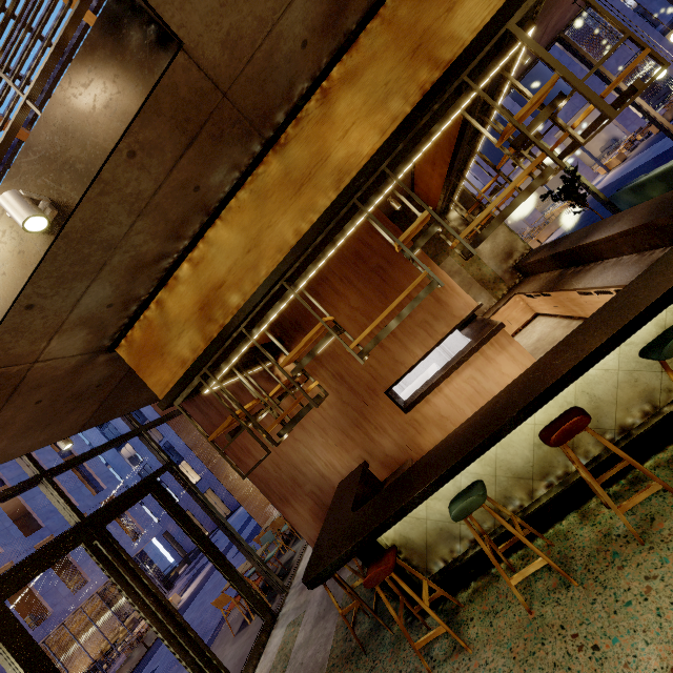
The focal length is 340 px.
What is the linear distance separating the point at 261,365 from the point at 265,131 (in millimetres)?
3553

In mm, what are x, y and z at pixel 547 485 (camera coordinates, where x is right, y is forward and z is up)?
(2069, 3303, -1460)

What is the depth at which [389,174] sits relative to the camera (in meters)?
3.22

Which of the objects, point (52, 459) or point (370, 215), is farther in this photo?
point (52, 459)

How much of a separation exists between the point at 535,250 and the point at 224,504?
3792 cm

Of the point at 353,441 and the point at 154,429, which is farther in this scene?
the point at 154,429

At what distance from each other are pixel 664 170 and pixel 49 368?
34.2 feet

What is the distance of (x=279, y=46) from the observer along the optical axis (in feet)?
8.58

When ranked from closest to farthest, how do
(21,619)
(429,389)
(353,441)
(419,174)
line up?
(429,389)
(353,441)
(419,174)
(21,619)

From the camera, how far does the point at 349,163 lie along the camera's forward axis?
3.24m

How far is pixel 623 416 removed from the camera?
10.2 feet

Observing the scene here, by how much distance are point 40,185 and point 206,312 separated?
1696mm

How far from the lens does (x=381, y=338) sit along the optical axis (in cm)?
362

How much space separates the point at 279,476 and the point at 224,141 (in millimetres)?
5876

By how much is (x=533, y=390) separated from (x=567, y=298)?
4.03 metres

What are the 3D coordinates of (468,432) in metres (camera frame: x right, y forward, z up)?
(1.27, 3.23, -0.92)

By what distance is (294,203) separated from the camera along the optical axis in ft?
11.1

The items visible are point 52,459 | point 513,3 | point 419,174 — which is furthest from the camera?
point 52,459

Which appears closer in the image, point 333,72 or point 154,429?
point 333,72

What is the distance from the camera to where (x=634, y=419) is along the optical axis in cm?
309

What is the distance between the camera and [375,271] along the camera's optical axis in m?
5.90

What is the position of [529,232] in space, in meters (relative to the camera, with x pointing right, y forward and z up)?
(12.16, 21.20, 6.53)

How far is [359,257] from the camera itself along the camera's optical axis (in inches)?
234
